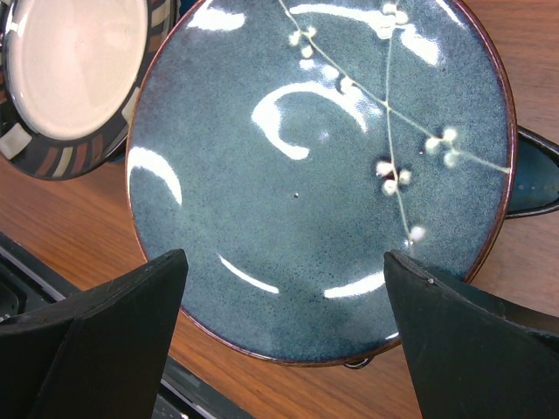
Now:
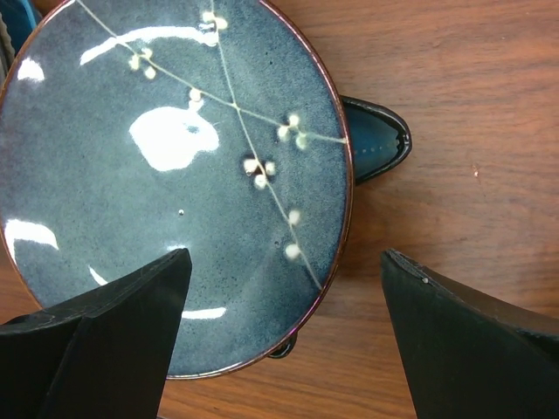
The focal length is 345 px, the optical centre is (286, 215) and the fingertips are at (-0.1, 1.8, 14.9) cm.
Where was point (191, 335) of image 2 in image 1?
[272, 316]
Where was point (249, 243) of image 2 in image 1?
[358, 245]
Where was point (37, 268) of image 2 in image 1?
[147, 208]
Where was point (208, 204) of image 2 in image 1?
[326, 195]
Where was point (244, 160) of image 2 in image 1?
[379, 161]
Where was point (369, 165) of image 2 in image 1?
[513, 203]
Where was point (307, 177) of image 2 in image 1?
[446, 197]
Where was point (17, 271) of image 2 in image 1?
[130, 205]
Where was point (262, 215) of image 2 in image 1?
[381, 221]
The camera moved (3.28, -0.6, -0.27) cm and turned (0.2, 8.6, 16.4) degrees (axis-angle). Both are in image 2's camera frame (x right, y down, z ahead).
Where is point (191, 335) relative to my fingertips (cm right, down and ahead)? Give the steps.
Same point in image 1: (272, 316)
Lens distortion: small
With the camera's turn undone = (272, 316) rotated by (-0.2, -8.6, -16.4) degrees = (250, 326)
Shift in x = 250 - 191 = 59 px
Pixels from centre = 250 - 286 = -36 px
Depth = (focal length * move right - pixels from centre * move ahead) / shift = (345 * 3.28 - (-36) * (-0.27)) / 59 = (1131.6 - 9.72) / 59 = 1121.88 / 59 = 19.0 cm
Right of the camera = (x - centre x) * depth / focal length = (191 - 286) * 19.0 / 345 = -5.2 cm
Down from the camera = (y - centre y) * depth / focal length = (335 - 215) * 19.0 / 345 = 6.6 cm
From the fingertips = (right, down, depth) - fingertips = (-5.2, 6.6, 19.0) - (-0.1, 1.8, 14.9) = (-5.1, 4.8, 4.1) cm
If I closed now, would that point be between the fingertips? no
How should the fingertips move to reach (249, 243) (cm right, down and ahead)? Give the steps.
Same point in image 1: (358, 245)
Lens distortion: small
With the camera's turn undone = (358, 245) rotated by (-0.2, -8.6, -16.4) degrees = (311, 232)
Shift in x = 311 - 249 = 62 px
Pixels from centre = 311 - 286 = 25 px
Depth = (focal length * move right - pixels from centre * move ahead) / shift = (345 * 3.28 - 25 * (-0.27)) / 62 = (1131.6 - (-6.75)) / 62 = 1138.35 / 62 = 18.4 cm
Right of the camera = (x - centre x) * depth / focal length = (249 - 286) * 18.4 / 345 = -2.0 cm
Down from the camera = (y - centre y) * depth / focal length = (243 - 215) * 18.4 / 345 = 1.5 cm
From the fingertips = (right, down, depth) - fingertips = (-2.0, 1.5, 18.4) - (-0.1, 1.8, 14.9) = (-1.9, -0.3, 3.5) cm
If I closed now, would that point be between the fingertips? no
